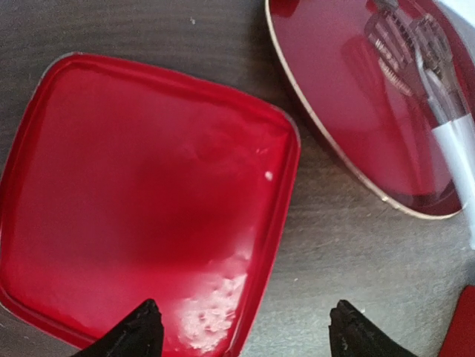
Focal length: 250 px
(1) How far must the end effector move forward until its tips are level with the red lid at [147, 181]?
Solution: 2.7 in
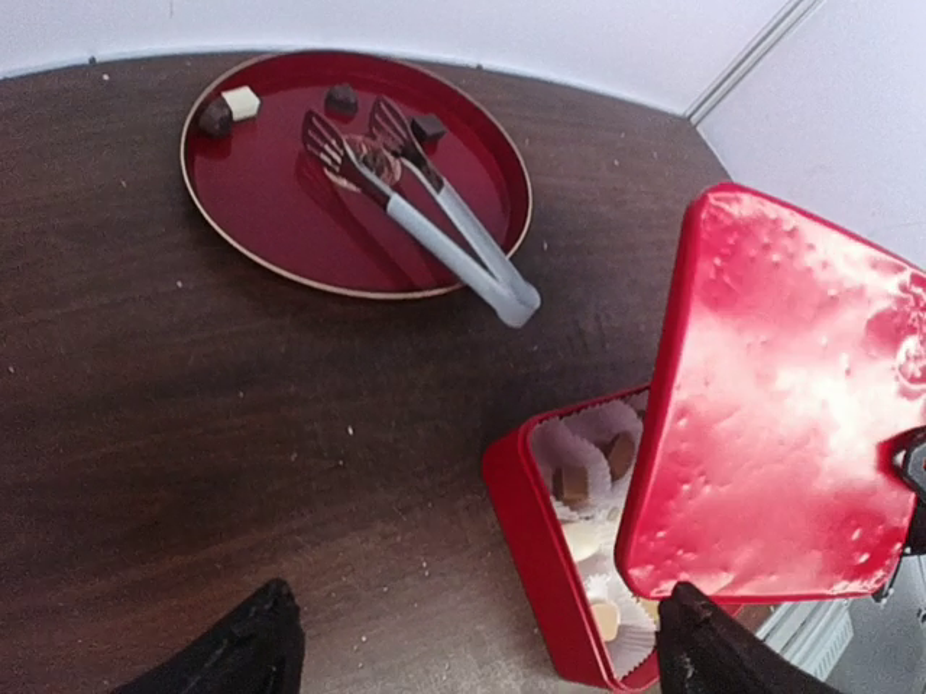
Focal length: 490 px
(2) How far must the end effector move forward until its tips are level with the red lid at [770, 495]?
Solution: 3.2 in
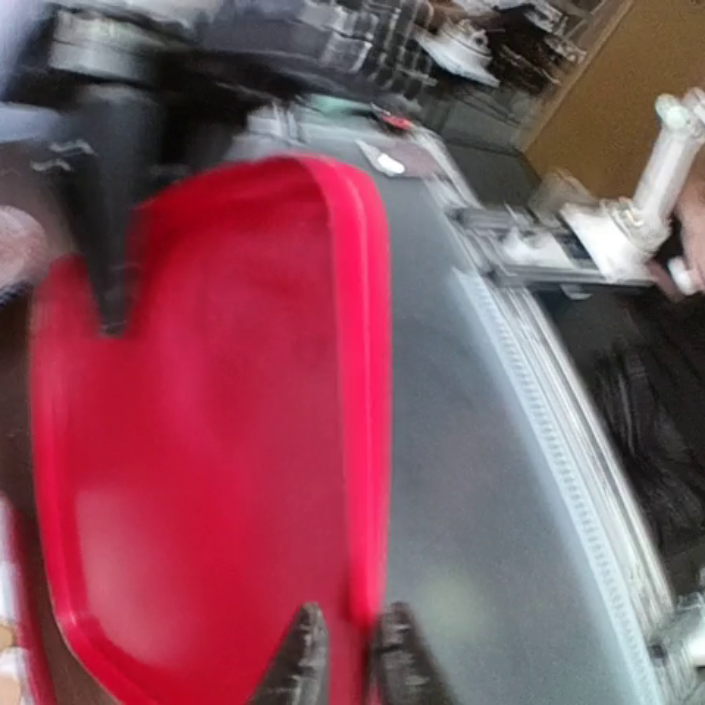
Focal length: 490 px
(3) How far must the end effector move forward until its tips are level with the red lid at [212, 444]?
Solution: 1.8 in
